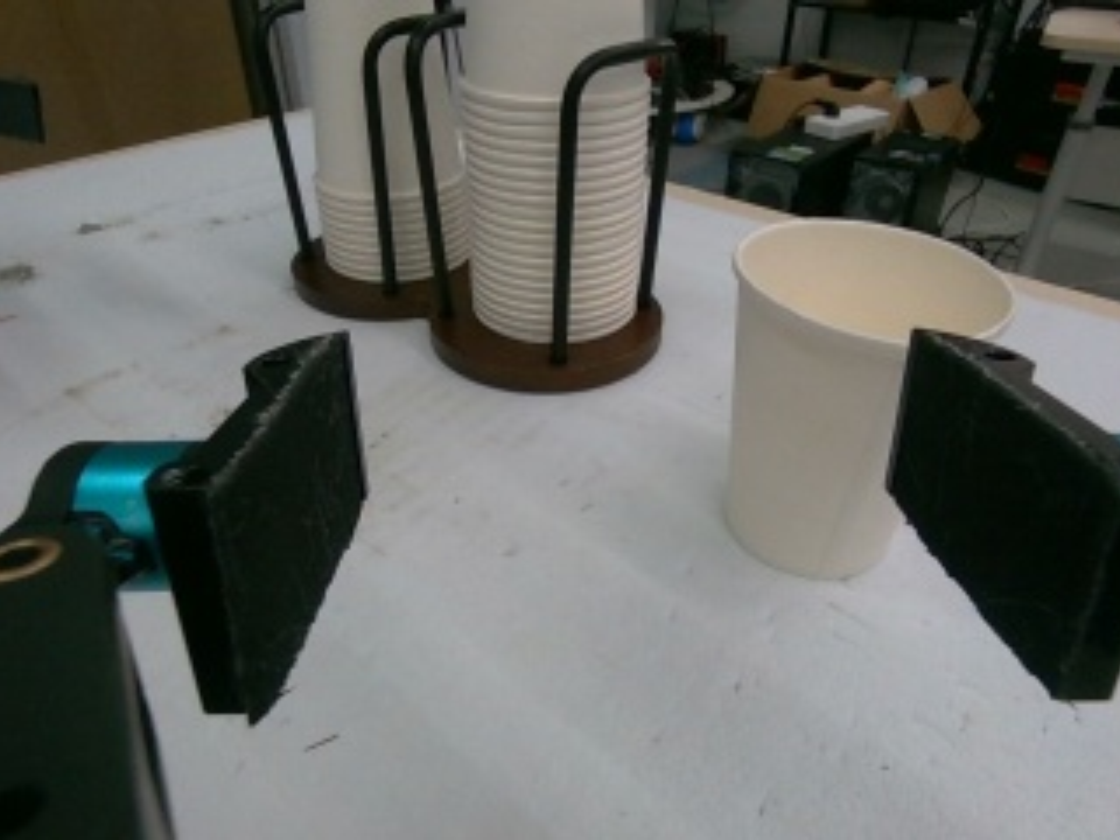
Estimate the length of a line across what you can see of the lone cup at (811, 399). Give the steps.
Actual size ≈ 10.7 cm
Opposite edges: (738, 535), (904, 227)
Apparent size = √((904 − 738)² + (535 − 227)²) = 350 px
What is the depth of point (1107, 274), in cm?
193.8
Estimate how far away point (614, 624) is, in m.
0.22
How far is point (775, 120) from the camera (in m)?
2.50
